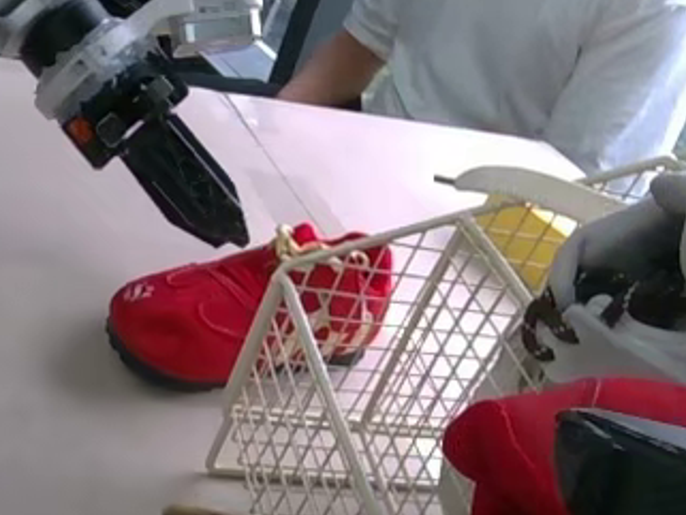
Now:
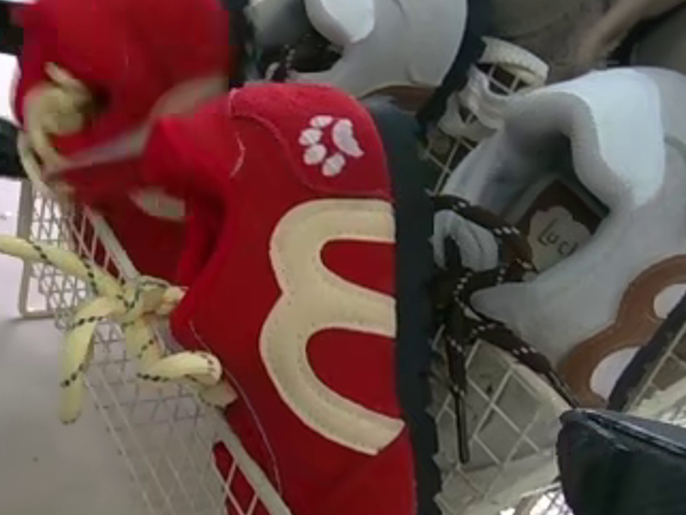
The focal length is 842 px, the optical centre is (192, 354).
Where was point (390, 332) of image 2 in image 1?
out of view
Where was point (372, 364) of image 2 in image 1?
out of view
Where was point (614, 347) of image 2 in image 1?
out of view
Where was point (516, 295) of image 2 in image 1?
out of view
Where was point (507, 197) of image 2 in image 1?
out of view
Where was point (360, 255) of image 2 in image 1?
out of view
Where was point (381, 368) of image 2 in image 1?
out of view
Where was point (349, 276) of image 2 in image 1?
out of view
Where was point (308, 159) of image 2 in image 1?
out of view
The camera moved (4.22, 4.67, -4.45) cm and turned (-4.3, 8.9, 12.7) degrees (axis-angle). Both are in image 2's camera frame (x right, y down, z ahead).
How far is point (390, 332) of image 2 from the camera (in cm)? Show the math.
In image 1: out of view, so can't triangulate
Estimated depth ~ 21.3 cm
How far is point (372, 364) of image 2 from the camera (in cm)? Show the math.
In image 1: out of view, so can't triangulate
Estimated depth ~ 21.3 cm
